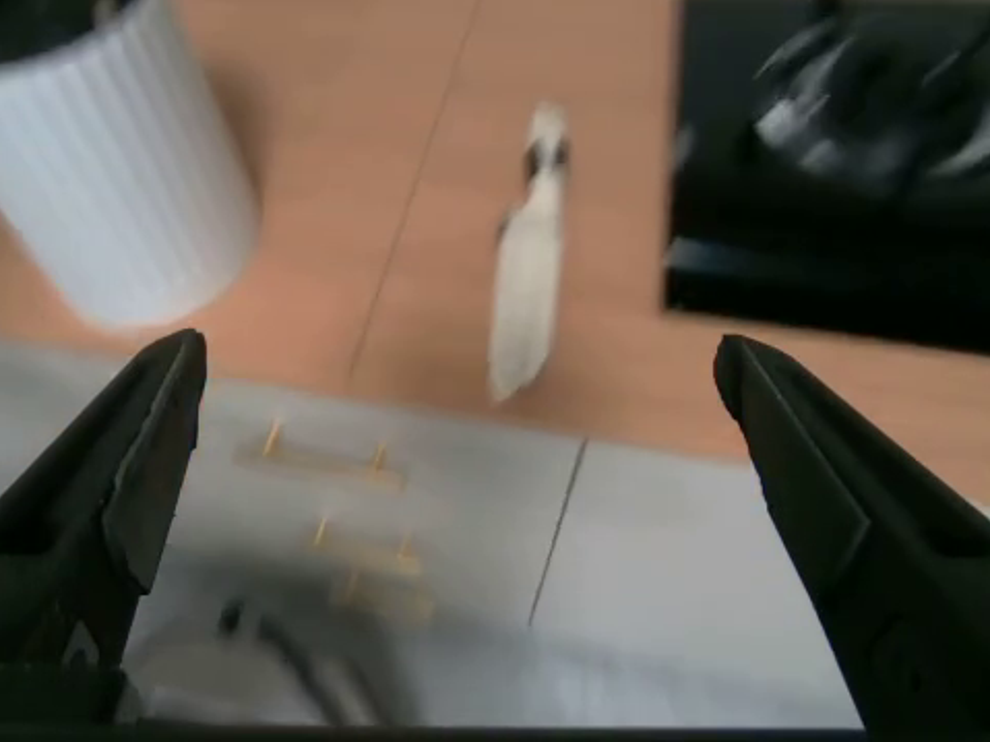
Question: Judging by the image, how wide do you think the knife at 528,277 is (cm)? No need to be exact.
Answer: 4 cm

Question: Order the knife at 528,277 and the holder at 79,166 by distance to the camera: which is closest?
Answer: The holder

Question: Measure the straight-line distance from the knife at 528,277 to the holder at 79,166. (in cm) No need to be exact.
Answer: 26 cm

